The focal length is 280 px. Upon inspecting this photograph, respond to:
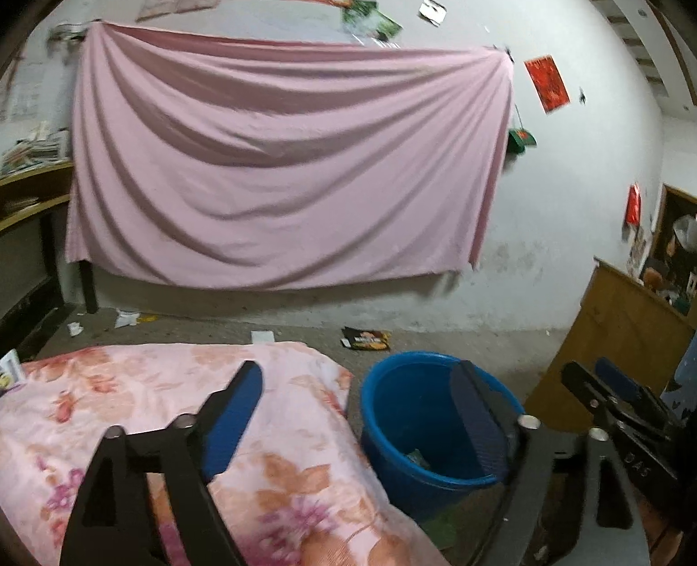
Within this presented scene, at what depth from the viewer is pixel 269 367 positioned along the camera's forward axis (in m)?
0.307

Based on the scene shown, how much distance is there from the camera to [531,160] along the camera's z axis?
1139 mm

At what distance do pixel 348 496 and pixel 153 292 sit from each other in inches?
47.63

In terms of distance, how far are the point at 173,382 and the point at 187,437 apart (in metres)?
0.246

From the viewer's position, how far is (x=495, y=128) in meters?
0.962

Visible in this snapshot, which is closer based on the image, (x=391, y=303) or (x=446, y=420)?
(x=446, y=420)

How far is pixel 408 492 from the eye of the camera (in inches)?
10.56

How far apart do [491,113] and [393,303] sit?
40.05 inches

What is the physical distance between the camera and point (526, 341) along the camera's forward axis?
154.4 centimetres

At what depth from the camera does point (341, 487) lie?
183 mm

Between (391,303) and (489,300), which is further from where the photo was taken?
(489,300)

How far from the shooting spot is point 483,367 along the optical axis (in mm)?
1235

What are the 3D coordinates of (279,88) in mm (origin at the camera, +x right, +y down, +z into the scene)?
(-241, -679, 771)

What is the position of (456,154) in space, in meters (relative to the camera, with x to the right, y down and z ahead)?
(0.441, -0.535, 0.996)

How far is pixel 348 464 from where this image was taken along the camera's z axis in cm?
21.5

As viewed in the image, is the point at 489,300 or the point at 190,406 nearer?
the point at 190,406

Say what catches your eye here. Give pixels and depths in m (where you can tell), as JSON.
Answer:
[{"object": "floral blanket", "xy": [150, 393], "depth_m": 0.227}, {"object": "white paper", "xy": [262, 336]}, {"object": "shelf desk", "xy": [28, 190]}, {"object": "pink sheet", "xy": [285, 167], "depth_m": 0.917}, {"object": "dark snack wrapper", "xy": [367, 340], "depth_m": 1.275}, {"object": "white wrapper", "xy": [127, 318], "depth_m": 0.964}]

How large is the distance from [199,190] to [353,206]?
1.894ft
